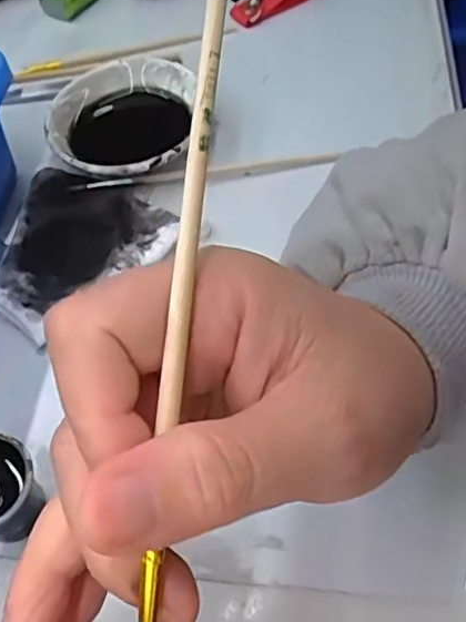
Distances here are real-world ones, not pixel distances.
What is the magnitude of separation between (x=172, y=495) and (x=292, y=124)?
0.428m

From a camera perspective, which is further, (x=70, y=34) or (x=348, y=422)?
(x=70, y=34)

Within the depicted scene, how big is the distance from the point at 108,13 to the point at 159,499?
438mm

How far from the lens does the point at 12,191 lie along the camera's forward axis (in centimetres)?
36.0

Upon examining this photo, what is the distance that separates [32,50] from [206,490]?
1.470 ft

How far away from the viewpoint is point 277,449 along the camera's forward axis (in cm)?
12.8

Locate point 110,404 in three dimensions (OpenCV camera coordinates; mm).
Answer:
(-24, 18, 122)

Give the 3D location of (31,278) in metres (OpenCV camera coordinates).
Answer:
(-0.101, -0.016, 0.306)

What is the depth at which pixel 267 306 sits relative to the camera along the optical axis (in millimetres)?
144

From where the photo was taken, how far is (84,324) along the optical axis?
122 millimetres

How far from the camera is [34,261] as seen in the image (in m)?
0.314

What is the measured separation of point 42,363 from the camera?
0.294 metres

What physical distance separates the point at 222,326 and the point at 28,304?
0.189m

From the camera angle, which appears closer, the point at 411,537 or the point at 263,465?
the point at 263,465

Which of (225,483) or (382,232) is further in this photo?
(382,232)

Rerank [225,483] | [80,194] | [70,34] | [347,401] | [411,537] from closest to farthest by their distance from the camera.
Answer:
[225,483] < [347,401] < [411,537] < [80,194] < [70,34]

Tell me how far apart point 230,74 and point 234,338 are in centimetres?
38.2

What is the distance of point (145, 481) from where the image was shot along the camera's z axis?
115mm

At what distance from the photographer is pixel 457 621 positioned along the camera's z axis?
0.741 feet

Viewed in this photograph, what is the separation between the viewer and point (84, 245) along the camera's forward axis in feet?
1.046

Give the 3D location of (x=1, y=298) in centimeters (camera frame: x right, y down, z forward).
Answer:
(-11.5, -0.6, 30.2)

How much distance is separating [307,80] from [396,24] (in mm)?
72

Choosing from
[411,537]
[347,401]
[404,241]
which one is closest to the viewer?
[347,401]
